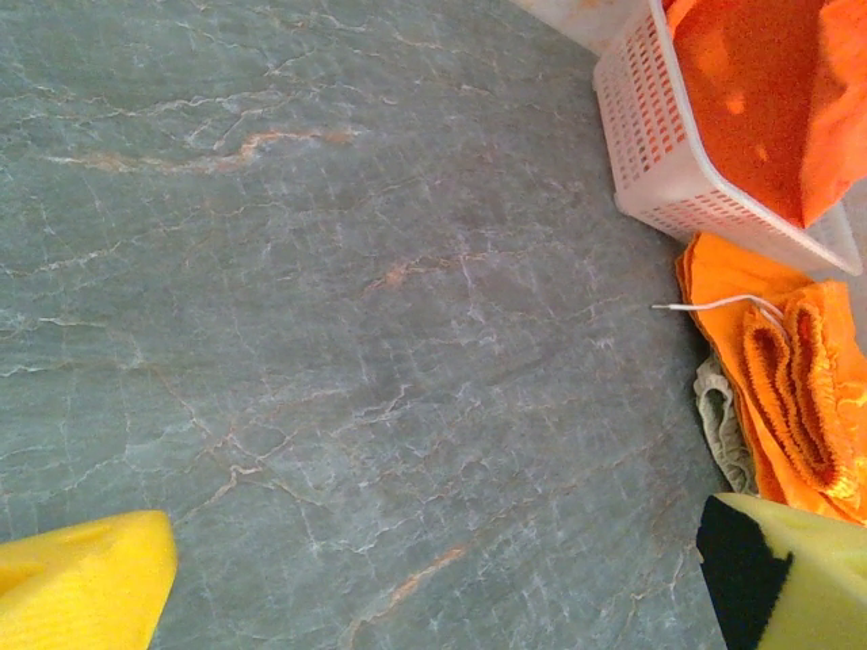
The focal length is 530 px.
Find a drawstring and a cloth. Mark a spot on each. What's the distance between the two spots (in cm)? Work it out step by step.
Drawstring: pixel (768, 310), depth ≈ 51.6 cm
Cloth: pixel (714, 396), depth ≈ 48.2 cm
Gap across the image ≈ 10.7 cm
Depth gap = 51.6 - 48.2 = 3.4 cm
Total distance = √(gap across the image² + depth gap²) = √(10.7² + 3.4²) = 11.2 cm
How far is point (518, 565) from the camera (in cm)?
31.9
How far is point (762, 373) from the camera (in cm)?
47.9
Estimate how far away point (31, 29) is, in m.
0.26
